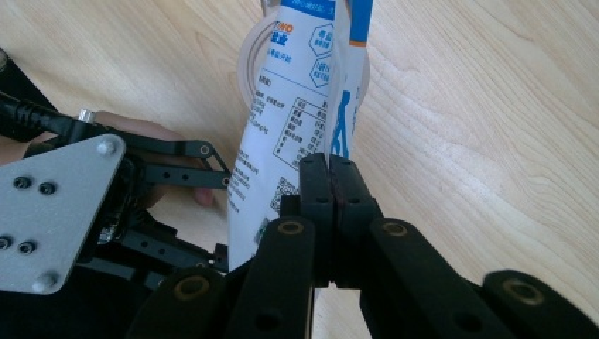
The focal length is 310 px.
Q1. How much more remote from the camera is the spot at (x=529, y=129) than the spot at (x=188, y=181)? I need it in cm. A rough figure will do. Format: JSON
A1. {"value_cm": 10}

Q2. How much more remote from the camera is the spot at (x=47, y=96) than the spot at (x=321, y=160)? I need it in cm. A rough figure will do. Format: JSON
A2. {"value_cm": 15}

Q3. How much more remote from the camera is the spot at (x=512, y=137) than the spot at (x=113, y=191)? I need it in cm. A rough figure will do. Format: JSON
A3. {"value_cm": 12}

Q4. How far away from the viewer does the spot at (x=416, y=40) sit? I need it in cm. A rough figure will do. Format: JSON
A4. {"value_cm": 27}

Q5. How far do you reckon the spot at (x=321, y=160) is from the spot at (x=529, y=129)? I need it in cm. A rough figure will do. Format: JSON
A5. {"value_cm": 26}

